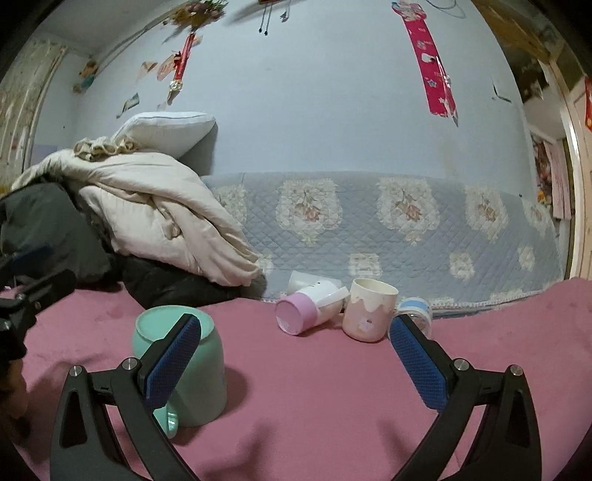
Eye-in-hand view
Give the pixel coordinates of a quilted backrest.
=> (407,222)
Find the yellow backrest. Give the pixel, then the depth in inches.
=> I can't find the yellow backrest in this picture.
